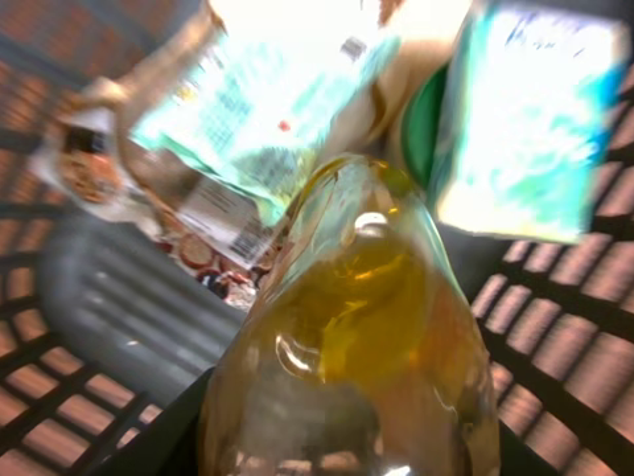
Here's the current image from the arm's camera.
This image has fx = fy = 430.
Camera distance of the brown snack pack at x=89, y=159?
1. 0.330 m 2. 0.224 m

2

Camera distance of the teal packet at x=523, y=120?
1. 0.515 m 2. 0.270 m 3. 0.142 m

3

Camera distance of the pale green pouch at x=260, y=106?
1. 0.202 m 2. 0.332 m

1

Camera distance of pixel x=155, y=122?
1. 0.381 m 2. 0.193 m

2

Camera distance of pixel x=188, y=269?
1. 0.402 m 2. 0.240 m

2

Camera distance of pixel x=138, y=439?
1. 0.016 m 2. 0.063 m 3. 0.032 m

2

